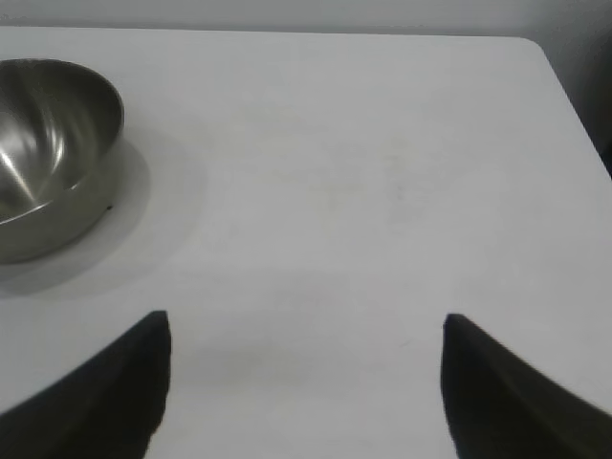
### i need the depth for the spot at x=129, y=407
It's roughly 9.5 centimetres from the lens.

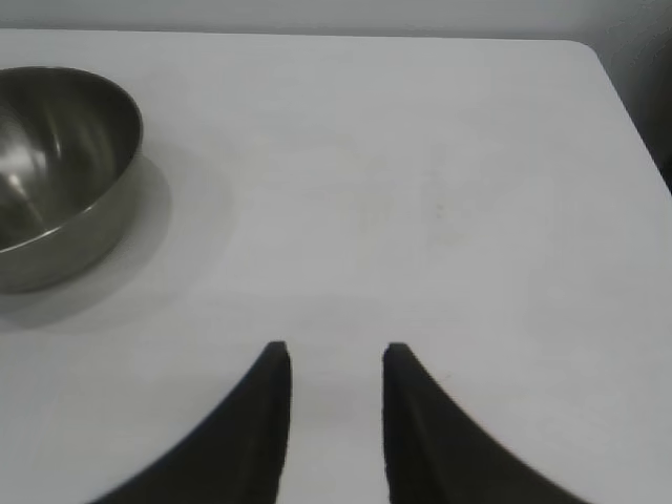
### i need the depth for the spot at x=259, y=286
It's roughly 37.6 centimetres from the lens.

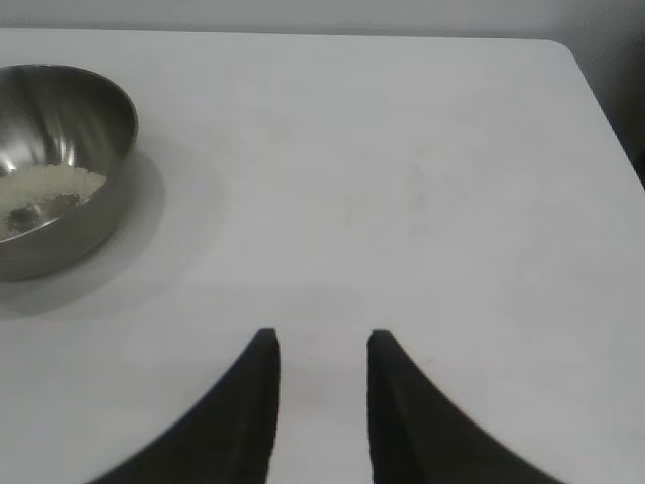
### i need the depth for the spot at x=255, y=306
It's roughly 36.1 centimetres from the lens.

